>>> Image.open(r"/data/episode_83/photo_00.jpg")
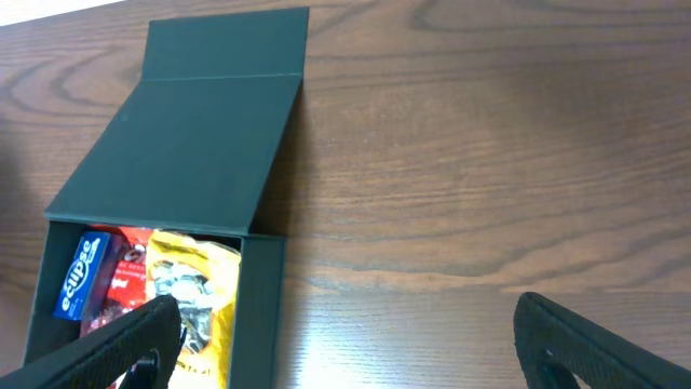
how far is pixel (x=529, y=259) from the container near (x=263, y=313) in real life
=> Approx. 22.8 centimetres.
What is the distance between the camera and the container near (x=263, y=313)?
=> Approx. 30.0 centimetres.
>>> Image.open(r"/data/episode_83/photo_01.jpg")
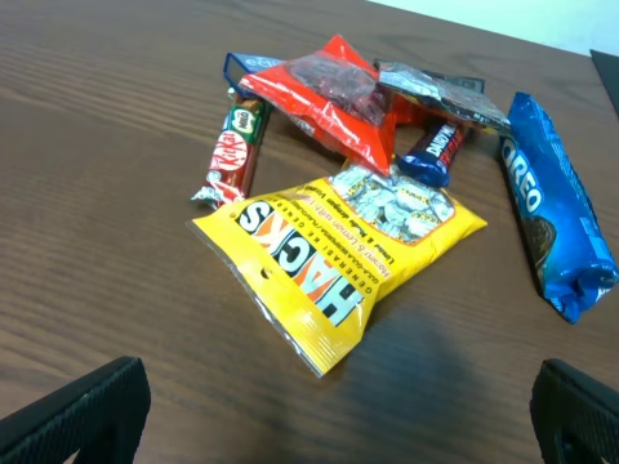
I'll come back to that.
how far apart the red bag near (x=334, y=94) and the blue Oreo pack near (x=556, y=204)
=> Approx. 16.5 centimetres.
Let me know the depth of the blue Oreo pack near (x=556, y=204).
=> Approx. 26.4 centimetres.
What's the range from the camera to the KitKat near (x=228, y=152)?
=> Approx. 28.9 centimetres.
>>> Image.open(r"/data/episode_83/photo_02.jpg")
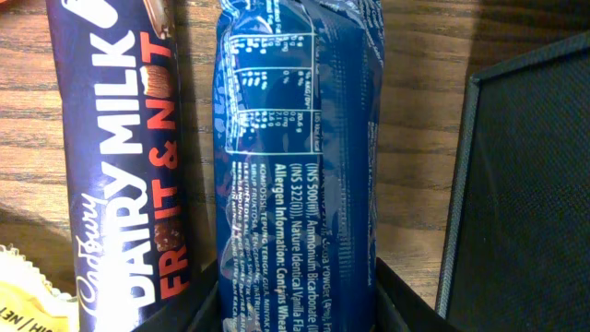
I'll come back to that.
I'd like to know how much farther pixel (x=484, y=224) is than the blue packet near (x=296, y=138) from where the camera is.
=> Approx. 3.4 centimetres.
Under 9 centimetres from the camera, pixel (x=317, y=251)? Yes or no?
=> Yes.
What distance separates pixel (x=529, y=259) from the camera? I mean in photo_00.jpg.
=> Approx. 28.9 centimetres.
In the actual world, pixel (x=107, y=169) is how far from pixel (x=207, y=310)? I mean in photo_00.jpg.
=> Approx. 17.2 centimetres.
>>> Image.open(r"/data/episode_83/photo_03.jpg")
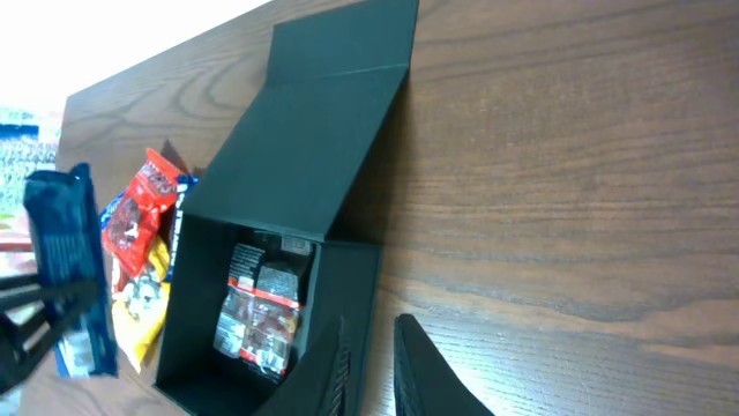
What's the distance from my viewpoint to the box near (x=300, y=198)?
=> Approx. 30.3 centimetres.
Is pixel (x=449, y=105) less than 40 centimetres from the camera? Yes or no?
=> Yes.
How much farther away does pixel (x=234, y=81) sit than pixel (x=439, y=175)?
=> Approx. 18.4 centimetres.
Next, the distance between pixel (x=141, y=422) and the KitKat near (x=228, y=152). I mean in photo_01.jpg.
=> Approx. 21.5 centimetres.
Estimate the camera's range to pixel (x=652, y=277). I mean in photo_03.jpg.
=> Approx. 22.3 centimetres.
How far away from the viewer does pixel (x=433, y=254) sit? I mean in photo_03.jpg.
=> Approx. 30.5 centimetres.
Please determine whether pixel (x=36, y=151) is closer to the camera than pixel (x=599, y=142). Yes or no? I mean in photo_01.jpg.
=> Yes.
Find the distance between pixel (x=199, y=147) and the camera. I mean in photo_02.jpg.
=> Approx. 10.1 centimetres.
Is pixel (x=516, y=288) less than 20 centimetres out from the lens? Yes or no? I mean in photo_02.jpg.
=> Yes.
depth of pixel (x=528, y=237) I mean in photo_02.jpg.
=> Approx. 7.7 centimetres.
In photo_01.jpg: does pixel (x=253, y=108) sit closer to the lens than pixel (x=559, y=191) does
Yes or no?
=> No.
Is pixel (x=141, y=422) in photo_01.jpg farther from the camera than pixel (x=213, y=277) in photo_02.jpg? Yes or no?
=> Yes.
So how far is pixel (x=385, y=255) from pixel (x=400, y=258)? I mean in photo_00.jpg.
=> Approx. 1.3 centimetres.
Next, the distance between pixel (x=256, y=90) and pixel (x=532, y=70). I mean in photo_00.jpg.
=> Approx. 26.2 centimetres.
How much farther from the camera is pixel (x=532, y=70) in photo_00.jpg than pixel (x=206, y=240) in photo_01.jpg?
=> 4.3 centimetres.
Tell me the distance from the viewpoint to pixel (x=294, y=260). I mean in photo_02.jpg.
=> Approx. 6.1 centimetres.
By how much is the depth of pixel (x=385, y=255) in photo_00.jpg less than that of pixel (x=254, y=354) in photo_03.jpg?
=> 7.2 centimetres.
